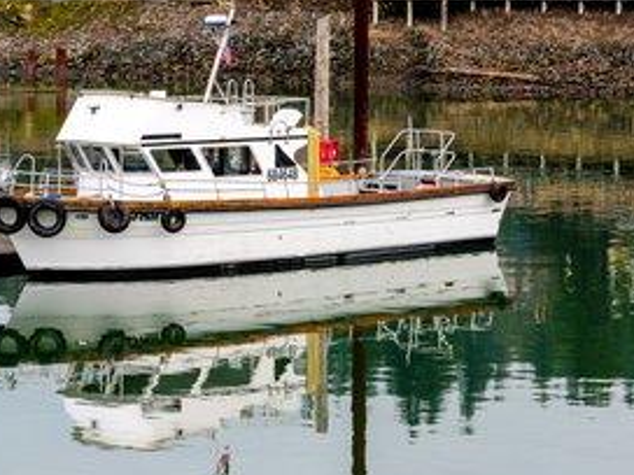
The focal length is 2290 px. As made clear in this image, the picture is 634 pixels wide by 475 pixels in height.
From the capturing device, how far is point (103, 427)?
3459 centimetres

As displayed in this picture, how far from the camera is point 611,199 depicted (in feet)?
196

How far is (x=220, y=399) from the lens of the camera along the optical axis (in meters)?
36.7

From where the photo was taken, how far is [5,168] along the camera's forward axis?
45.4 meters

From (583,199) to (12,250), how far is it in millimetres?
18525

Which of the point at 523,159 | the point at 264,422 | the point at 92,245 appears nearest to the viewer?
the point at 264,422

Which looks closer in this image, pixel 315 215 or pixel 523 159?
pixel 315 215

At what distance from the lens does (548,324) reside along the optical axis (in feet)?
141

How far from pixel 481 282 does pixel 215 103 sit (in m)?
6.64

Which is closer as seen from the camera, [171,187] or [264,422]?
[264,422]

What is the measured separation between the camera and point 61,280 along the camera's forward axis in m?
45.2

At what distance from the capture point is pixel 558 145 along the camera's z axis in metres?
70.9

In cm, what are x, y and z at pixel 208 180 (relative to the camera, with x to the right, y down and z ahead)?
(-216, -114, 4563)

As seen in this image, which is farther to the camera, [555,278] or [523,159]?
[523,159]

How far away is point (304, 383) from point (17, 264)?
33.9 ft

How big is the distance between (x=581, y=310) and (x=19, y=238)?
1095 centimetres

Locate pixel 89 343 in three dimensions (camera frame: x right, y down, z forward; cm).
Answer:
(-404, 189, 4074)

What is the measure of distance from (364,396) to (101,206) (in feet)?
30.4

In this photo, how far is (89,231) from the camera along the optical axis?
44.8 metres

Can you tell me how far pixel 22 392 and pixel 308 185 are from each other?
1160cm

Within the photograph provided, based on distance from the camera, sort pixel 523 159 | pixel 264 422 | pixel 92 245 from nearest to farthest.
pixel 264 422 < pixel 92 245 < pixel 523 159

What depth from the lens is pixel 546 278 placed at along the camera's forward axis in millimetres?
47963

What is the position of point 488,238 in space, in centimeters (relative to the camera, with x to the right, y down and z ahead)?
(376, 2, 5051)
